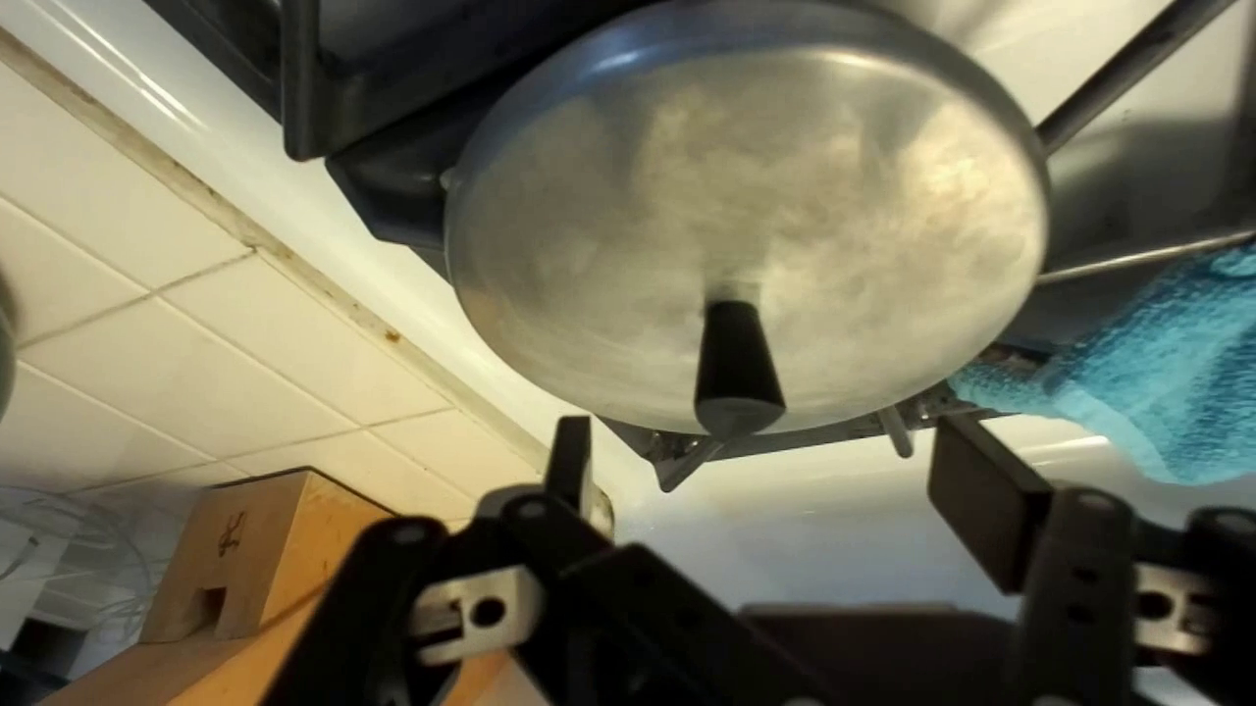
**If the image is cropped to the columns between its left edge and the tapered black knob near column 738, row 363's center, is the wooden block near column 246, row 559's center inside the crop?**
Yes.

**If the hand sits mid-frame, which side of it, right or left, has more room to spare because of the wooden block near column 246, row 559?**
Right.

